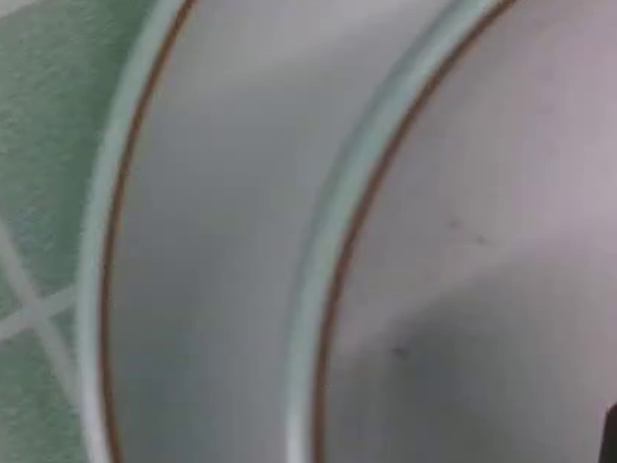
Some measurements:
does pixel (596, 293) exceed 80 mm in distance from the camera Yes
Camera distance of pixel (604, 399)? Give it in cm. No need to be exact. It's roughly 19 cm from the lens.
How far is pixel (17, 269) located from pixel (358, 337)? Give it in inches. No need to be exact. It comes to 2 in.
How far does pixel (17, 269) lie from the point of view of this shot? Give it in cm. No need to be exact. Close to 18 cm.
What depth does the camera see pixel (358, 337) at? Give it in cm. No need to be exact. Roughly 18 cm from the viewpoint.
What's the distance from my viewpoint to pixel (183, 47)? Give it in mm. Somewhere near 169 mm.
